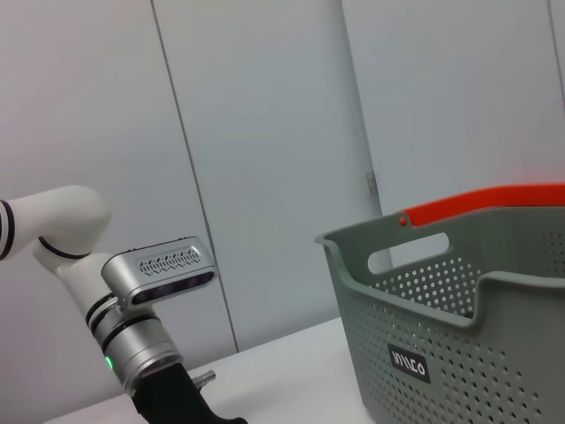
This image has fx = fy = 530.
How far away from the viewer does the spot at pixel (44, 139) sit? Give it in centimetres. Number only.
77.6
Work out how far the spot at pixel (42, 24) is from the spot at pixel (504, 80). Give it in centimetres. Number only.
62.6
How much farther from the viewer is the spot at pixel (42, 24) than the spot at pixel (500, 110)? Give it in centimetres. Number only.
11.4
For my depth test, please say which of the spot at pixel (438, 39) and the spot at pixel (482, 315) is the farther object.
spot at pixel (438, 39)
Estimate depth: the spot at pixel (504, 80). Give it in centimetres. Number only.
63.6
